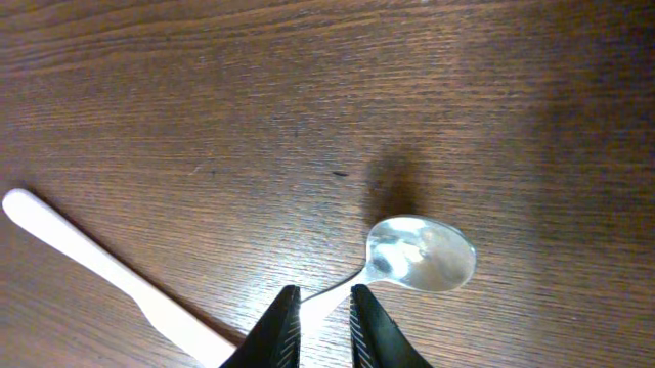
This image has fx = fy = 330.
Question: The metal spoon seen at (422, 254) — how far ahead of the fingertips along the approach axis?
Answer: 0.8 centimeters

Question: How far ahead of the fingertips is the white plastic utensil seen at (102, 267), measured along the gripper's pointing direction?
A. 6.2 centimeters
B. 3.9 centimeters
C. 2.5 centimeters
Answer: A

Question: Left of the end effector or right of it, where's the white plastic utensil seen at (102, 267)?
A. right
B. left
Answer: B

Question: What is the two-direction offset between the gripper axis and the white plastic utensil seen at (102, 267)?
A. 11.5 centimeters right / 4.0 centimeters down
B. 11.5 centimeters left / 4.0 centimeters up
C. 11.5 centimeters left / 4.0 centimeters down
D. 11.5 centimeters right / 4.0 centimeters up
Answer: C

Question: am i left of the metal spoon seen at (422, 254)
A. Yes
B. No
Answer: A

